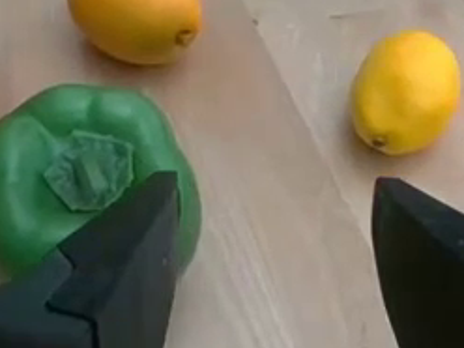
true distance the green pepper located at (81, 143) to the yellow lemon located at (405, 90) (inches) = 6
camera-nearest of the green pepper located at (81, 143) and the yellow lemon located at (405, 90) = green pepper
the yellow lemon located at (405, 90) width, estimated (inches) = 2
